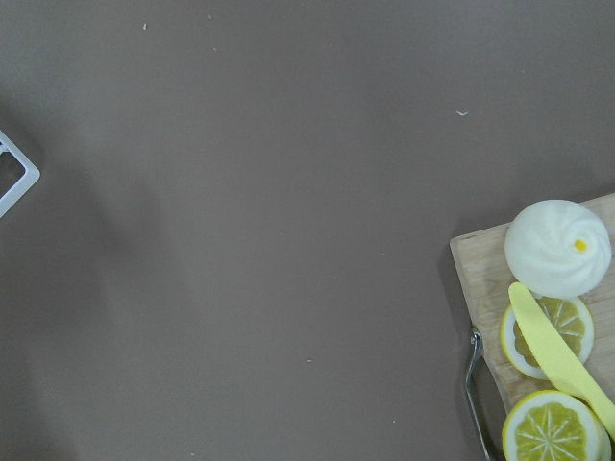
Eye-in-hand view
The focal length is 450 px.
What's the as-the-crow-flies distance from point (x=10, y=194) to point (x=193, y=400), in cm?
Roughly 18.8 cm.
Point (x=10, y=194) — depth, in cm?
It's 30.5 cm away.
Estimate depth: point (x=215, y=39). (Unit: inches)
The camera is 12.5 in from point (x=215, y=39).
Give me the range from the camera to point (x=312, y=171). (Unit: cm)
The camera is 30.9 cm from point (x=312, y=171).
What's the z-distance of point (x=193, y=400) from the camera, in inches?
The camera is 11.9 in from point (x=193, y=400).
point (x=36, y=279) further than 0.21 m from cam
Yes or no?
yes
